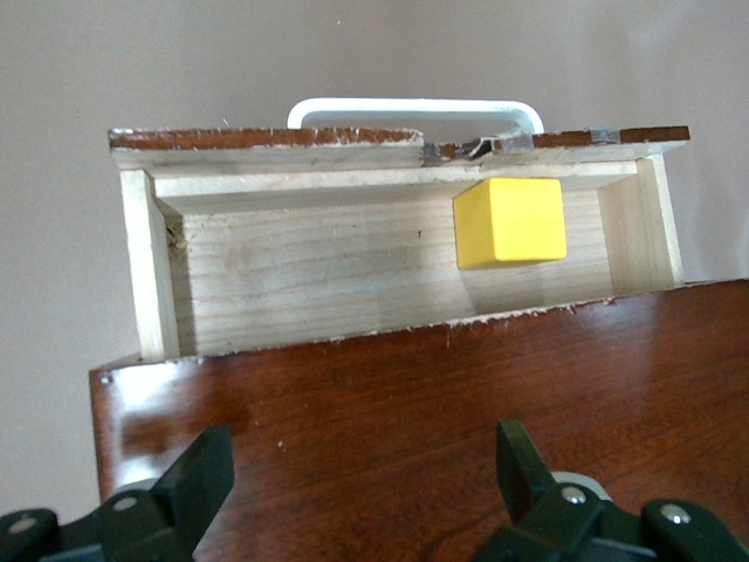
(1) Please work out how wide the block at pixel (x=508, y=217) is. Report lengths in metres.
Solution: 0.066 metres.
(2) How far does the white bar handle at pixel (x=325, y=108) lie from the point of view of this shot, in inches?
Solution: 10.0 inches.
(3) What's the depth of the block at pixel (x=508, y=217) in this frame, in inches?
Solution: 10.3 inches.
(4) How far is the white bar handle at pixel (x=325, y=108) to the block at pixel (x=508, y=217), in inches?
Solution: 4.8 inches.
